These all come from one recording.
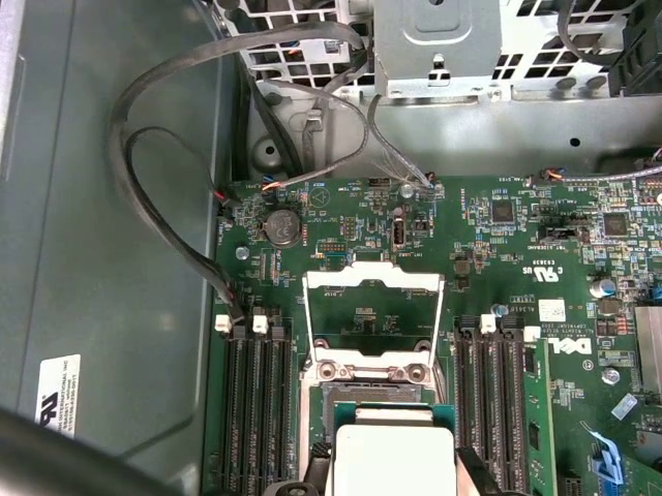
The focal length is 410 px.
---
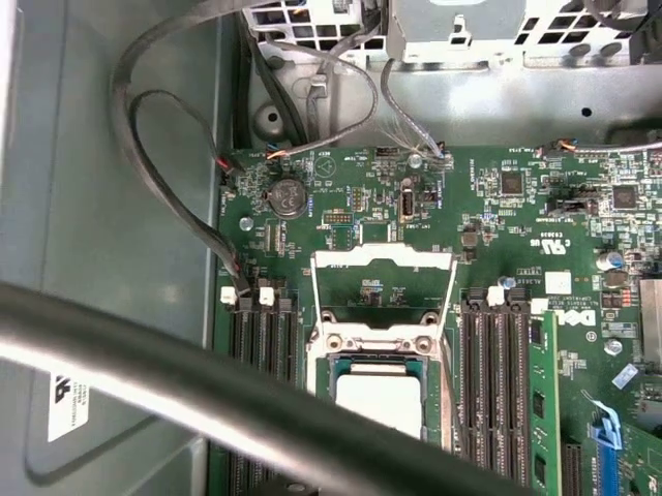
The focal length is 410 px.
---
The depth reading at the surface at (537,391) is 196 millimeters.
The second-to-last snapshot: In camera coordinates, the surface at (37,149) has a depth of 116 millimeters.
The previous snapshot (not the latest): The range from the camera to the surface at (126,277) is 158 millimeters.
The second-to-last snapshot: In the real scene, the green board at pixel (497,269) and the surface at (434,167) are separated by 73 millimeters, point to point.
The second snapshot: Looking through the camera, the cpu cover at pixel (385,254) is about 170 millimeters away.
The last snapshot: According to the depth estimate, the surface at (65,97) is 117 millimeters from the camera.
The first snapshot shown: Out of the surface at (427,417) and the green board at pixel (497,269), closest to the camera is the surface at (427,417).
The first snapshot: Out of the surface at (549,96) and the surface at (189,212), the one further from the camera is the surface at (549,96).
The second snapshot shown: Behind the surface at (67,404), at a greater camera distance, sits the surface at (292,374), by 101 millimeters.
